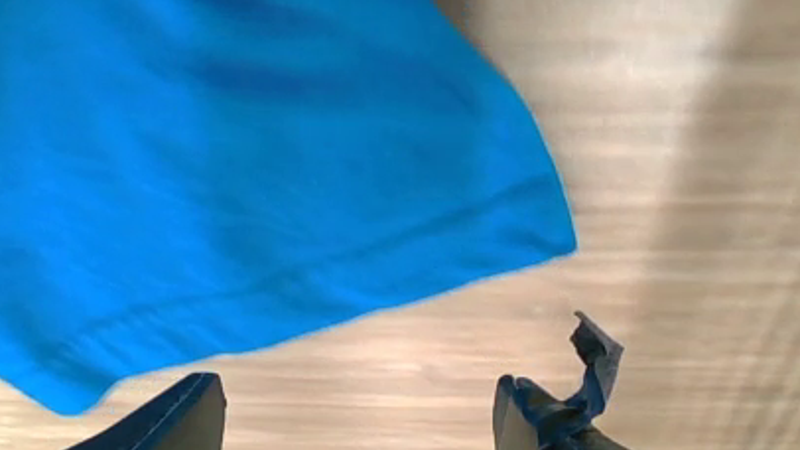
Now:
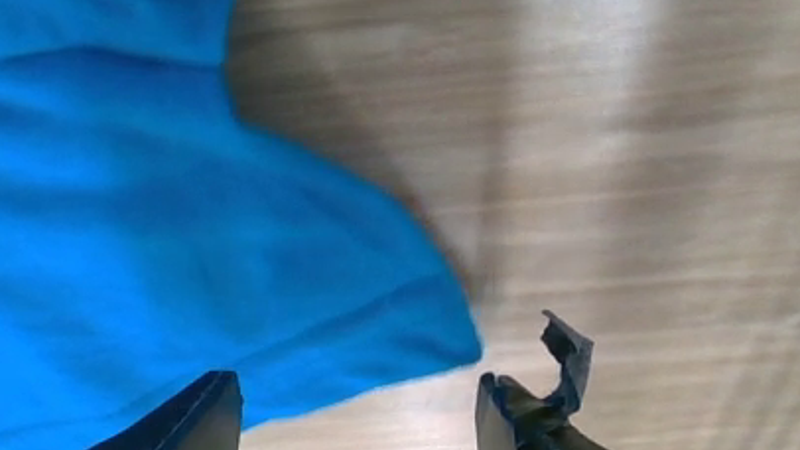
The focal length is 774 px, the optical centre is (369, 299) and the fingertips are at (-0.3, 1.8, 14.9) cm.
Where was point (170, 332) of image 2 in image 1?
[310, 214]
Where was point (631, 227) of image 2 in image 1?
[707, 149]
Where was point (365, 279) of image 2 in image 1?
[484, 176]
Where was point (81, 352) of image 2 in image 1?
[230, 230]
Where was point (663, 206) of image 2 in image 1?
[735, 131]
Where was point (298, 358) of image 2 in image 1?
[416, 247]
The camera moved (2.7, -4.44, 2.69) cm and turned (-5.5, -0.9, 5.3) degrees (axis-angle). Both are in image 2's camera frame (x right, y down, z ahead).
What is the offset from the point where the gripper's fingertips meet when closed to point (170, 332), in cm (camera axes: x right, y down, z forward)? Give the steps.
In image 1: (310, 214)
Lens distortion: small
Corrected for the turn = (310, 214) rotated by (5.5, 0.9, -5.3) degrees = (310, 143)
Parallax in y = 143 - 332 = -189 px
Pixels from centre = 143 - 299 = -156 px
Depth = (focal length * move down - pixels from centre * move ahead) / parallax = (774 * (-4.44) - (-156) * 2.69) / (-189) = (-3436.56 - (-419.64)) / (-189) = -3016.92 / (-189) = 16.0 cm
Right of the camera = (x - centre x) * depth / focal length = (170 - 369) * 16.0 / 774 = -4.1 cm
Down from the camera = (y - centre y) * depth / focal length = (332 - 299) * 16.0 / 774 = 0.7 cm
Offset = (right, down, depth) - fingertips = (-4.1, 0.7, 16.0) - (-0.3, 1.8, 14.9) = (-3.8, -1.1, 1.1) cm
Would the fingertips close on that exact spot? no
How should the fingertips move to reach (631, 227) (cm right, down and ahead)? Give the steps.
In image 1: (707, 149)
Lens distortion: small
Corrected for the turn = (707, 149) rotated by (5.5, 0.9, -5.3) degrees = (711, 36)
Parallax in y = 36 - 227 = -191 px
Pixels from centre = 36 - 299 = -263 px
Depth = (focal length * move down - pixels from centre * move ahead) / parallax = (774 * (-4.44) - (-263) * 2.69) / (-191) = (-3436.56 - (-707.47)) / (-191) = -2729.09 / (-191) = 14.3 cm
Right of the camera = (x - centre x) * depth / focal length = (631 - 369) * 14.3 / 774 = 4.8 cm
Down from the camera = (y - centre y) * depth / focal length = (227 - 299) * 14.3 / 774 = -1.3 cm
Offset = (right, down, depth) - fingertips = (4.8, -1.3, 14.3) - (-0.3, 1.8, 14.9) = (5.1, -3.1, -0.6) cm
Would the fingertips close on that exact spot? no
